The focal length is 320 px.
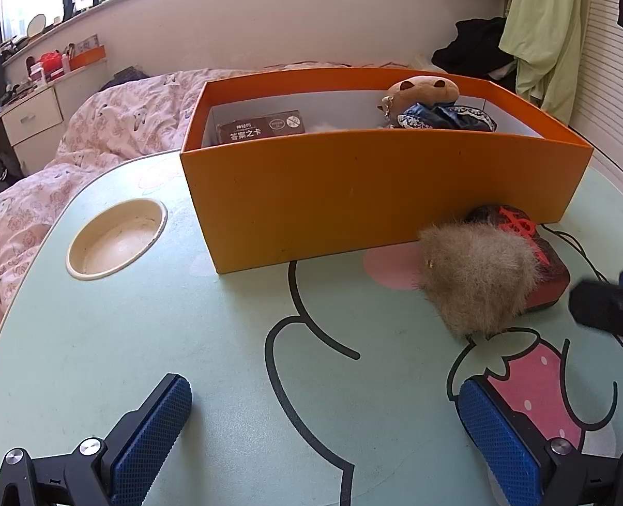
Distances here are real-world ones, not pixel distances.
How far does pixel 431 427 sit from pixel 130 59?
164.1 centimetres

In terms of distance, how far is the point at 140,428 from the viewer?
7.1 cm

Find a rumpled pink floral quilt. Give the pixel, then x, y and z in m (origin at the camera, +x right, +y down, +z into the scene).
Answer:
(119, 123), at (-0.527, -0.371, 0.709)

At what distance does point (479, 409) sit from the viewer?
0.084 meters

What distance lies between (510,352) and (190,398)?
134mm

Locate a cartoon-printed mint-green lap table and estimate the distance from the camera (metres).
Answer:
[170, 366], 0.116 metres

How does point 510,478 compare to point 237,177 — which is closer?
point 510,478

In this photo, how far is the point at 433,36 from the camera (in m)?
1.105

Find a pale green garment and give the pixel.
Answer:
(540, 40)

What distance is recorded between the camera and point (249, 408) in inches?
4.08

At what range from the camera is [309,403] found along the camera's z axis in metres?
0.105

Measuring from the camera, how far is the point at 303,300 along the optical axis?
5.50 inches

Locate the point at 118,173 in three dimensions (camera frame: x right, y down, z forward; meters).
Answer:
(-0.178, -0.077, 0.249)

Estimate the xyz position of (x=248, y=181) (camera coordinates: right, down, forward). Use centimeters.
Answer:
(-2.4, -2.8, 12.0)

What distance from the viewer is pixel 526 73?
75.8 cm

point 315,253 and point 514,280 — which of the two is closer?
point 514,280

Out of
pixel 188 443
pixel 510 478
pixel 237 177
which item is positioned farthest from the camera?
pixel 237 177

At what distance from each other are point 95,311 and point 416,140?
0.568ft

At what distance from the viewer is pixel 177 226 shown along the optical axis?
18.3 cm

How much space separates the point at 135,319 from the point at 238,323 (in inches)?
2.08
